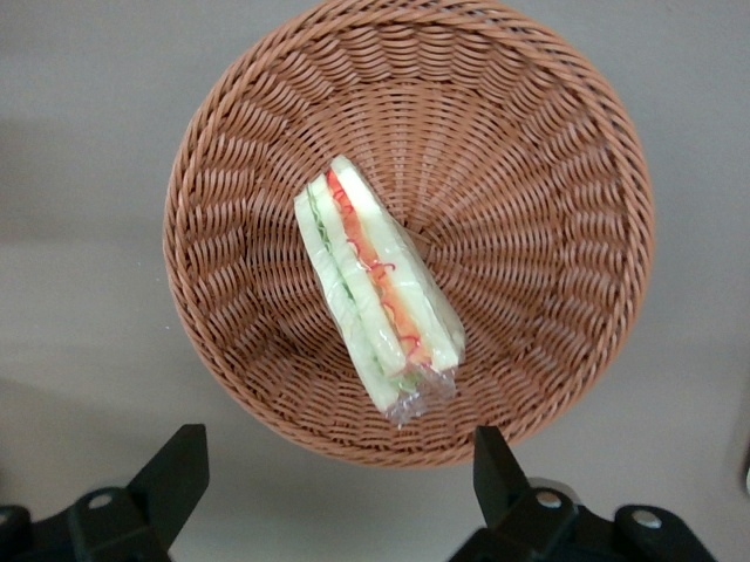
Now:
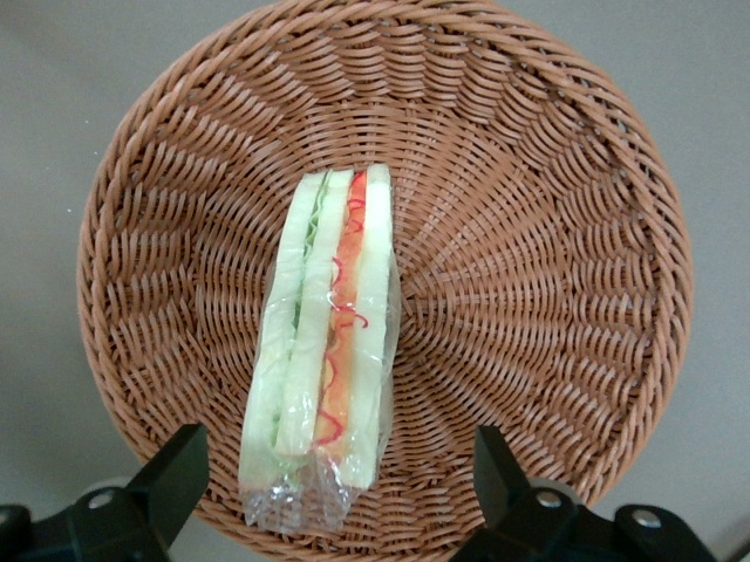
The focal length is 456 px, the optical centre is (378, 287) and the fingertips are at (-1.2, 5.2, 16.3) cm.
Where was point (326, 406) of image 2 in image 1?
[400, 332]
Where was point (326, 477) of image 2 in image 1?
[427, 373]
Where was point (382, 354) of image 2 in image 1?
[415, 277]
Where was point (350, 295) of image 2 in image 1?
[372, 255]
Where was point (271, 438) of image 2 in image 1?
[379, 371]
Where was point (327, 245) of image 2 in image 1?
[338, 234]
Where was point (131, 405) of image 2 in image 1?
[262, 401]
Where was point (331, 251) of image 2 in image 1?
[342, 236]
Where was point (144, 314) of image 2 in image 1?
[237, 338]
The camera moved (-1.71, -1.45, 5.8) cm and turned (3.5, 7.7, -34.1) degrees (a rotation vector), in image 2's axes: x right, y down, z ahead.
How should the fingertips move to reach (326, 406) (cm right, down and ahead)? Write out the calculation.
Match in image 1: (400, 332)
Lens distortion: small
Corrected for the turn = (400, 332) rotated by (-3.5, -7.7, 34.1) degrees = (304, 346)
Parallax in y = 346 - 406 = -60 px
Pixels from centre = 346 - 287 = 59 px
Depth = (focal length * move down - pixels from centre * move ahead) / parallax = (456 * (-1.45) - 59 * 5.8) / (-60) = (-661.2 - 342.2) / (-60) = -1003.4 / (-60) = 16.7 cm
Right of the camera = (x - centre x) * depth / focal length = (326 - 378) * 16.7 / 456 = -1.9 cm
Down from the camera = (y - centre y) * depth / focal length = (406 - 287) * 16.7 / 456 = 4.4 cm
From the fingertips = (right, down, depth) - fingertips = (-1.9, 4.4, 16.7) - (-1.2, 5.2, 16.3) = (-0.7, -0.8, 0.4) cm
Between the fingers? yes
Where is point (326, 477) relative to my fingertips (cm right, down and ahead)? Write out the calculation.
Match in image 1: (427, 373)
Lens distortion: small
Corrected for the turn = (427, 373) rotated by (-3.5, -7.7, 34.1) degrees = (304, 396)
Parallax in y = 396 - 477 = -81 px
Pixels from centre = 396 - 287 = 109 px
Depth = (focal length * move down - pixels from centre * move ahead) / parallax = (456 * (-1.45) - 109 * 5.8) / (-81) = (-661.2 - 632.2) / (-81) = -1293.4 / (-81) = 16.0 cm
Right of the camera = (x - centre x) * depth / focal length = (326 - 378) * 16.0 / 456 = -1.8 cm
Down from the camera = (y - centre y) * depth / focal length = (477 - 287) * 16.0 / 456 = 6.7 cm
From the fingertips = (right, down, depth) - fingertips = (-1.8, 6.7, 16.0) - (-1.2, 5.2, 16.3) = (-0.6, 1.5, -0.3) cm
Between the fingers? maybe
